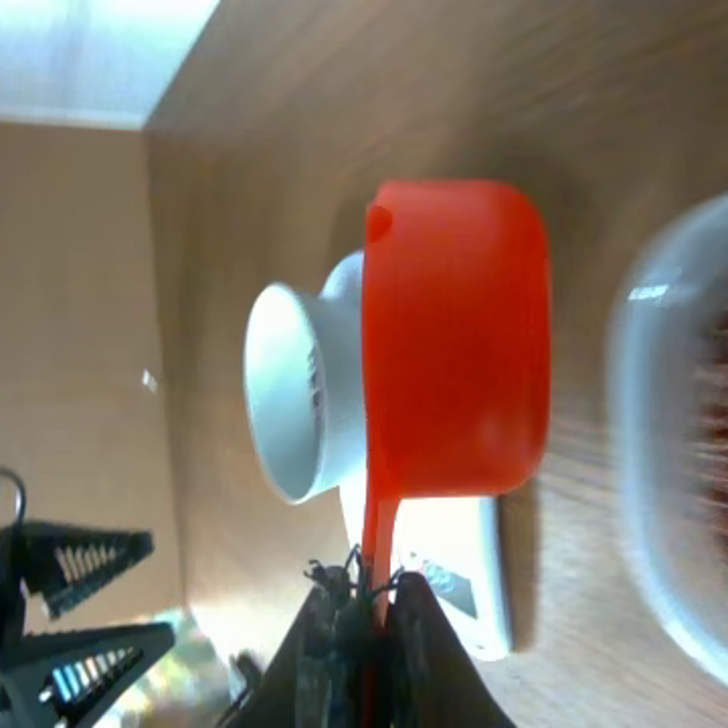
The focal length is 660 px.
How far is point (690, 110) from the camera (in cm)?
22.8
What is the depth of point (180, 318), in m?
0.95
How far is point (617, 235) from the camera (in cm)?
26.1
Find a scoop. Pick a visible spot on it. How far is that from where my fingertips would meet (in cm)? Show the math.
Where the fingertips would meet: at (383, 603), depth ≈ 9.5 cm
Scoop: at (456, 255), depth ≈ 9.2 cm
Forward = object depth − fingertip depth = 9.2 − 9.5 = -0.3 cm
Right of the fingertips ≈ 1.0 cm
Down from the fingertips ≈ -5.0 cm
Straight-line distance = √(forward² + right² + down²) = √((-0.3)² + 1.0² + (-5.0)²) = 5.1 cm
